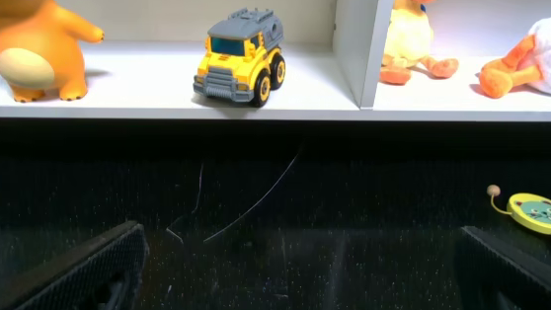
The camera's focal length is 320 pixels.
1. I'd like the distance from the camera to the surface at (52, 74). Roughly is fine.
Approximately 11 in.
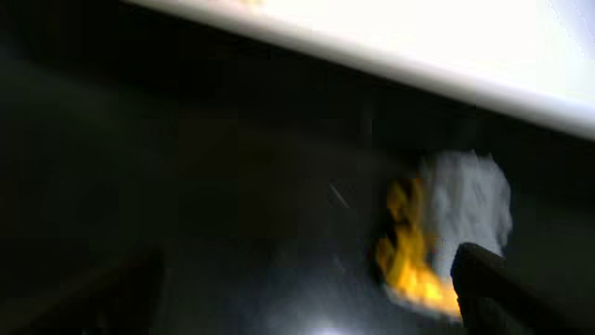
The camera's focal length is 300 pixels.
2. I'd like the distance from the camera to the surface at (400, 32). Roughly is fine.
Approximately 7 in.
